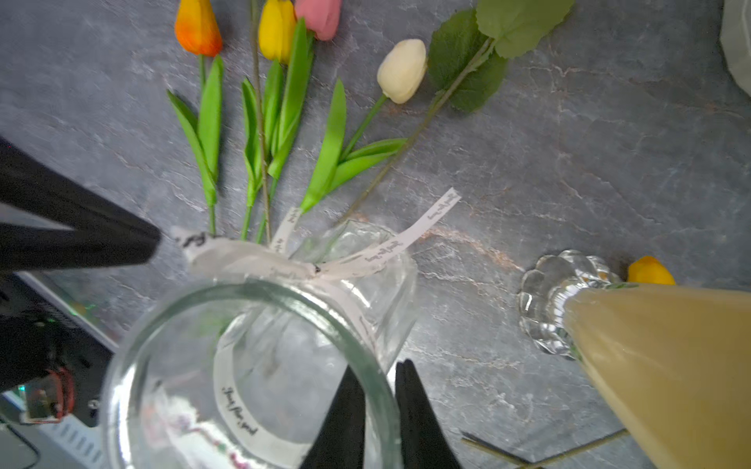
**Question:** Of the gripper's right or left sides in the wrist camera view, which one has the orange flower near <196, 28>?
**Answer:** Left.

**Question:** Gripper shoves the orange flower near <196, 28> sideways, camera view: which way does it go, left or right?
**Answer:** Left.

